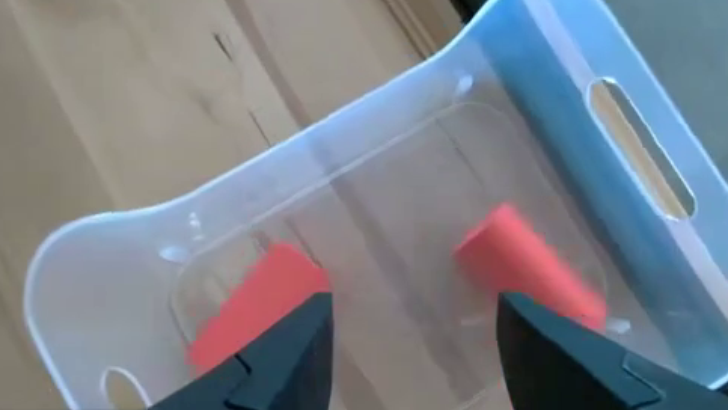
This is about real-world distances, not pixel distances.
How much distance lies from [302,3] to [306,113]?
57mm

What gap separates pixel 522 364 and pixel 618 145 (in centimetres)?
14.3

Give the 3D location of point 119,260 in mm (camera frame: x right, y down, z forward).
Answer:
(-110, 25, 220)

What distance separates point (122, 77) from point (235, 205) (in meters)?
0.083

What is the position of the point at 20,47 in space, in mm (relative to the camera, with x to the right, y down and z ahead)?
(-162, -74, 235)

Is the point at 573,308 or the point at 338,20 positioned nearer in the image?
the point at 573,308

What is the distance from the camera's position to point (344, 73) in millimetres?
244

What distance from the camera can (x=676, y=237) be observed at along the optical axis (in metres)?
0.193

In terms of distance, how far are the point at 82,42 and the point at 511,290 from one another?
9.19 inches

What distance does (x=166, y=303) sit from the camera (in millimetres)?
218

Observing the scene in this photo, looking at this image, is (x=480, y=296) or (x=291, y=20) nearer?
(x=480, y=296)

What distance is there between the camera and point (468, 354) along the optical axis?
0.221 meters

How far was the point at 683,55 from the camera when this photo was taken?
1.071m

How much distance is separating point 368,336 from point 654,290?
0.441ft

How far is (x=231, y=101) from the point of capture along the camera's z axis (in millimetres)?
237

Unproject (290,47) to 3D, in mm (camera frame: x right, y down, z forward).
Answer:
(-36, -77, 244)

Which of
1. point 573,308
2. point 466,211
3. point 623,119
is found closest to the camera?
point 623,119

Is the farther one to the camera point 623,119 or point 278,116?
point 278,116

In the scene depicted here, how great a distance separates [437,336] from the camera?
222 millimetres

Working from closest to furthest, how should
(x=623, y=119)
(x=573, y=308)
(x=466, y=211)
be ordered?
(x=623, y=119), (x=573, y=308), (x=466, y=211)

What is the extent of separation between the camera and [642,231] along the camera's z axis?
21.1 centimetres

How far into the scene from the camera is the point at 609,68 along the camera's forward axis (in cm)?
17.8

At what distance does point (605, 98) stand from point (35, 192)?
249 millimetres
